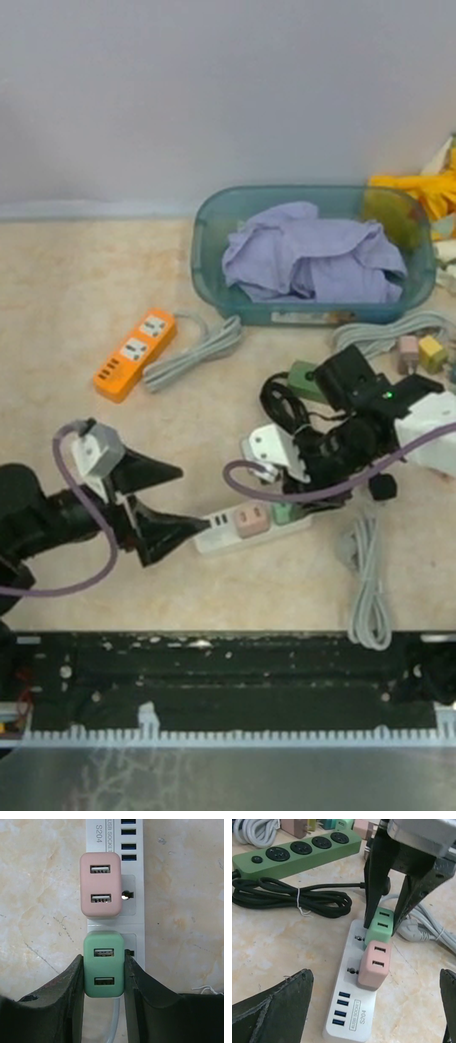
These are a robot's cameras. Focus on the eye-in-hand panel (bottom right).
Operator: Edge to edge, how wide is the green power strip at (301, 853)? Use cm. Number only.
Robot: 5.2
